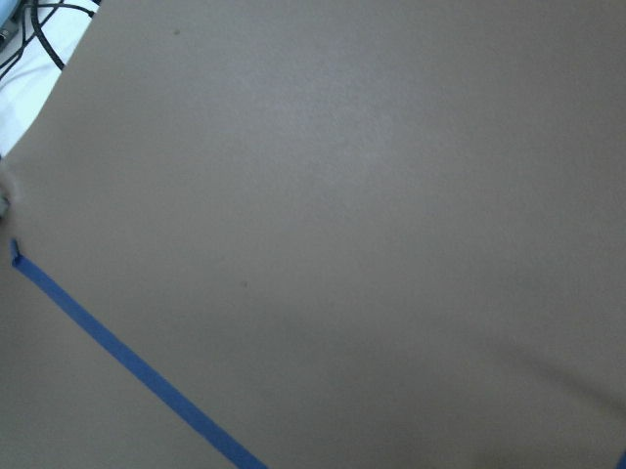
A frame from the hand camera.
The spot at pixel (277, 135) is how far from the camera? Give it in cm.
Looks like 26.4 centimetres.
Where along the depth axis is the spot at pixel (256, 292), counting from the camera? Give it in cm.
Roughly 24.8 centimetres from the viewpoint.
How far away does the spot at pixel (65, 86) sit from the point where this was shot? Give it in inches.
Maybe 13.1 inches.
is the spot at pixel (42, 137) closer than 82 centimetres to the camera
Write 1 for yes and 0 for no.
1
